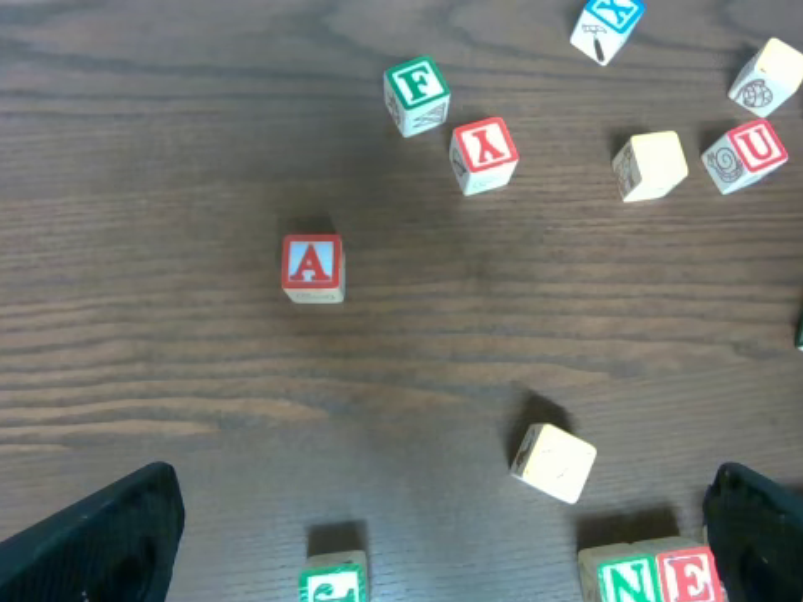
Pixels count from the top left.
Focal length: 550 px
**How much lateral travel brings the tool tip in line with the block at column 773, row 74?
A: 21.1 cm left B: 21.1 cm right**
B: 21.1 cm right

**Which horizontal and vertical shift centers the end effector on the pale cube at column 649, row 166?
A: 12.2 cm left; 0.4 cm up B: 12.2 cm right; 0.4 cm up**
B: 12.2 cm right; 0.4 cm up

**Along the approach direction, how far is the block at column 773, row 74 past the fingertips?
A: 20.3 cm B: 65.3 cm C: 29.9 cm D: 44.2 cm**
C: 29.9 cm

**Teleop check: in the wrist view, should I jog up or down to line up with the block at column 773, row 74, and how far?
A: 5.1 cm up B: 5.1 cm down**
A: 5.1 cm up

